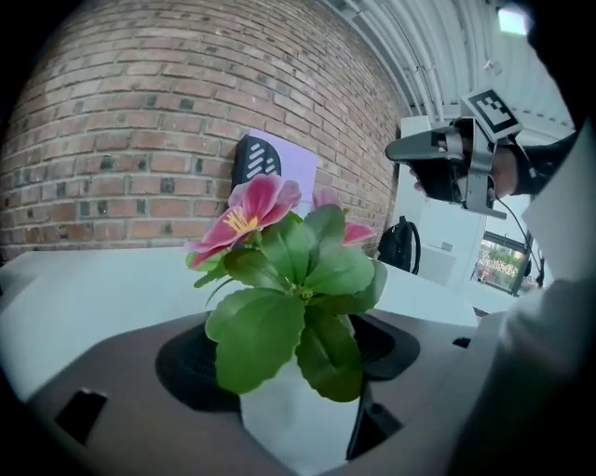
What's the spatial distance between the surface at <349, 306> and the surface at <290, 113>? 60.5 centimeters
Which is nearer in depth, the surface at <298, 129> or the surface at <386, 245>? The surface at <298, 129>
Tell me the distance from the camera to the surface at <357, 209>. 83.3 centimeters
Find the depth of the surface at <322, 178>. 59.5 centimeters
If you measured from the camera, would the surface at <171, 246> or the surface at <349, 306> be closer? The surface at <349, 306>
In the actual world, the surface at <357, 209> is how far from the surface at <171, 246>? 91.6 centimeters
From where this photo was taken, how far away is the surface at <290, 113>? 41.6 centimeters
